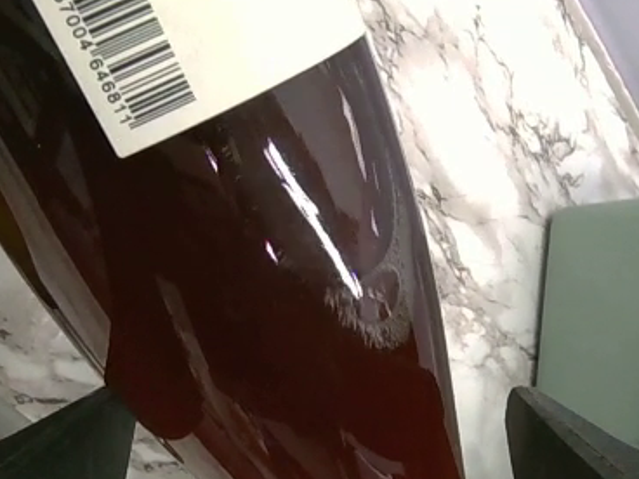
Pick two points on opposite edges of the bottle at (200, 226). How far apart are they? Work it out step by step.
True size: about 6.6 cm
Opposite edges: (62, 321), (386, 100)
Apparent size = sqrt((386 - 62)^2 + (321 - 100)^2) = 392 px
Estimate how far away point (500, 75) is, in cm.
45.1
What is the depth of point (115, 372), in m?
0.118
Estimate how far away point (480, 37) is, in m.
0.433
